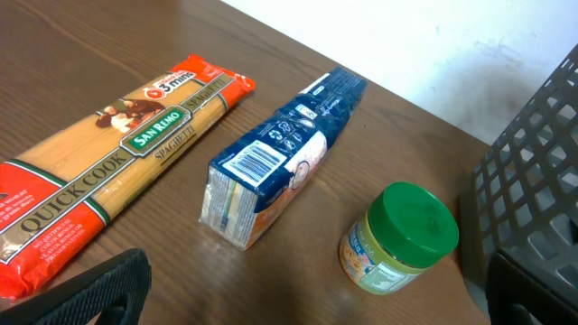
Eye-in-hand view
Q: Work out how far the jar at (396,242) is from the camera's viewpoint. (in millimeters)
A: 215mm
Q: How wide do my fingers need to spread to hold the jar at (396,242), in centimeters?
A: 6.2cm
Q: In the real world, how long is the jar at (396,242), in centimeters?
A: 10.0cm
